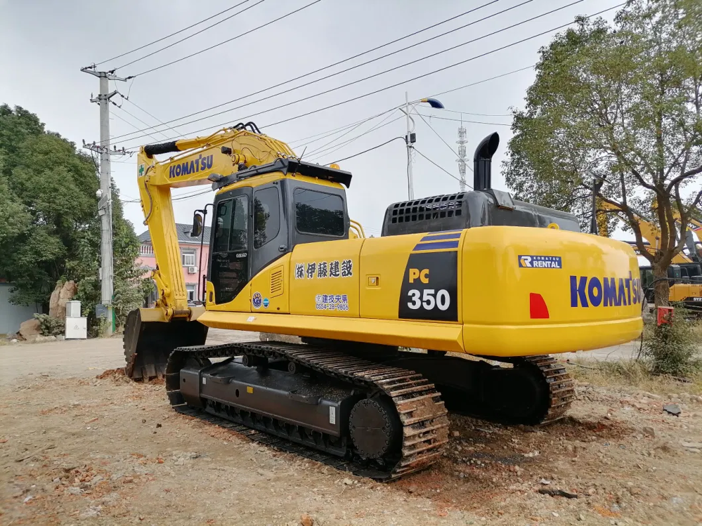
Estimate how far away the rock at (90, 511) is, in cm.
364.6
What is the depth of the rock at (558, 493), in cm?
391.2
